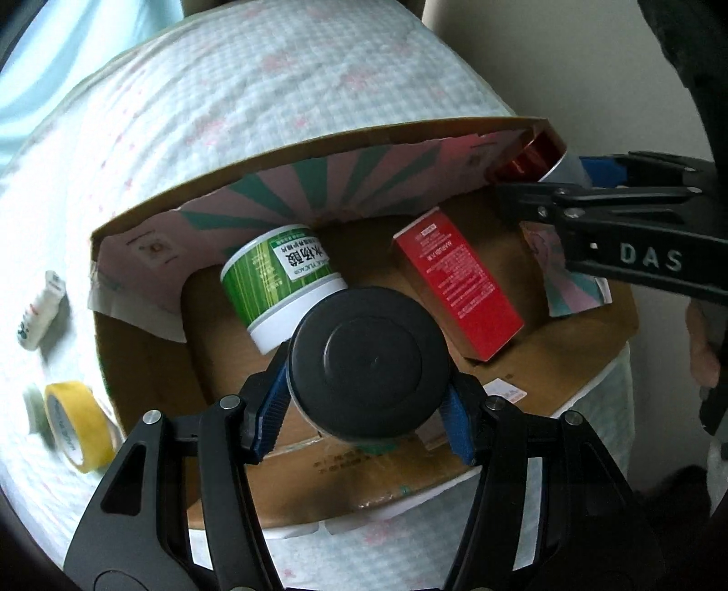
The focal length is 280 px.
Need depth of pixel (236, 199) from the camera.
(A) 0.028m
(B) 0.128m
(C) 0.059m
B
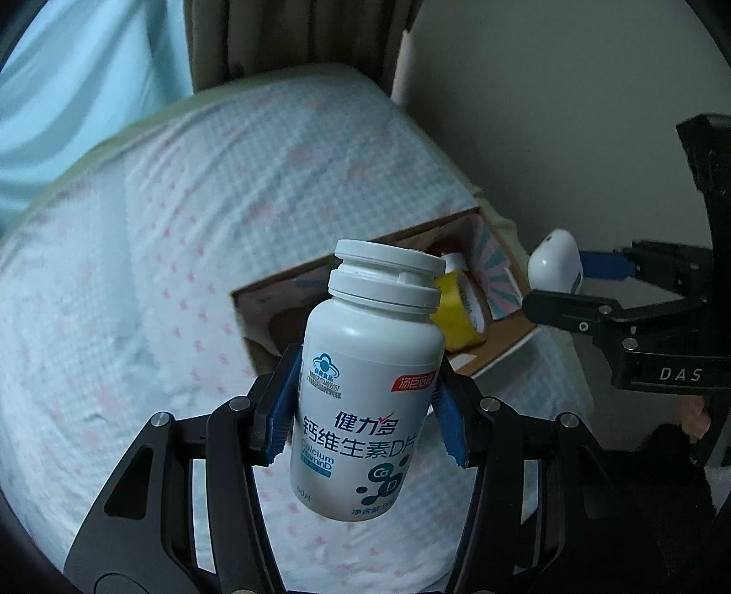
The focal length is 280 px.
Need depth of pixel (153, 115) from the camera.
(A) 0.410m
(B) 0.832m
A
